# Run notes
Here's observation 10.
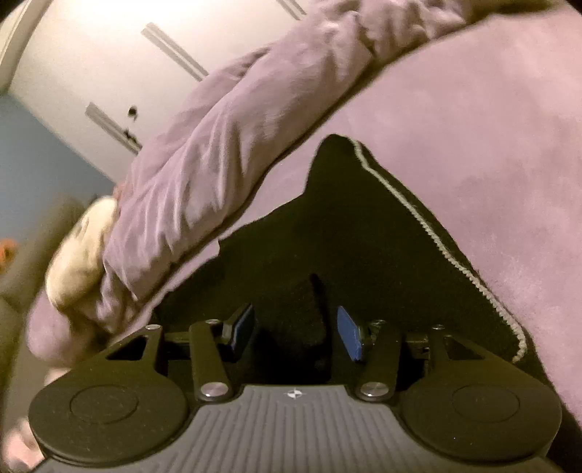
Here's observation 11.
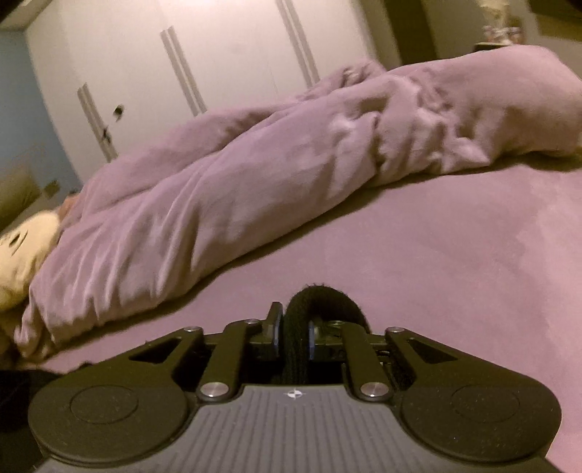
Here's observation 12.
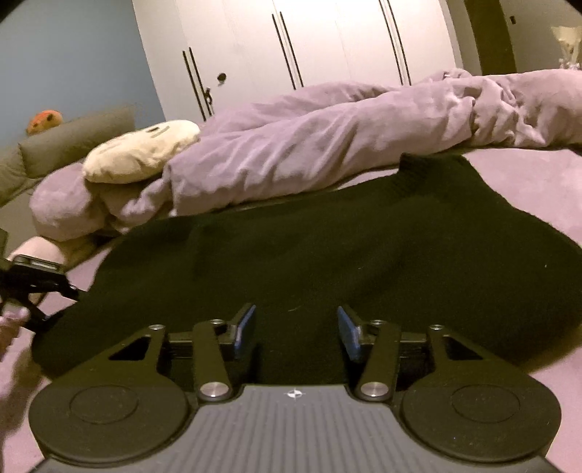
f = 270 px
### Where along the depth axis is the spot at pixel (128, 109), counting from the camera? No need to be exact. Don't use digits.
fifty-four inches

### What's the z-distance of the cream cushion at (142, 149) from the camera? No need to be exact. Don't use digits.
nineteen inches

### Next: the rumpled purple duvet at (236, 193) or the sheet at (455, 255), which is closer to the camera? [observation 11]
the sheet

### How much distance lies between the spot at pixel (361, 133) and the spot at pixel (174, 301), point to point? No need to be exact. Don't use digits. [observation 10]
thirteen inches

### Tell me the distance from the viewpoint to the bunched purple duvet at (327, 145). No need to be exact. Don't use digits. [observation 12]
eighteen inches

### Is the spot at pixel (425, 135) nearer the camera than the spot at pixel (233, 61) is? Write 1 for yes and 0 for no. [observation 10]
1

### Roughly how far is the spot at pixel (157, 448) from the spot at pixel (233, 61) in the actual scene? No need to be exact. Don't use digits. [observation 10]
thirty-one inches

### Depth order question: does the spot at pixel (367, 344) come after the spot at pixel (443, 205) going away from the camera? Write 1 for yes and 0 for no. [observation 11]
0

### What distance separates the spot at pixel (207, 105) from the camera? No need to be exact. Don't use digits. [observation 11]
sixty-three inches

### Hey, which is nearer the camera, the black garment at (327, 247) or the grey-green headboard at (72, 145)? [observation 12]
the black garment

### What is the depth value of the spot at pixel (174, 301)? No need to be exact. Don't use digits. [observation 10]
thirteen inches

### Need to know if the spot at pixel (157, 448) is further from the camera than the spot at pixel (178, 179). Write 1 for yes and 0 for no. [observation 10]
0

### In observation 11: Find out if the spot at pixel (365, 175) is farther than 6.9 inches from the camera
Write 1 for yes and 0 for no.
1

